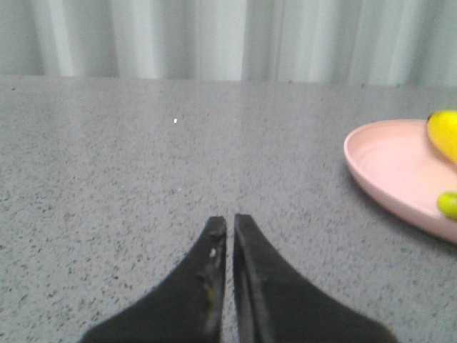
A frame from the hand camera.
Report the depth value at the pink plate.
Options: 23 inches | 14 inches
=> 14 inches
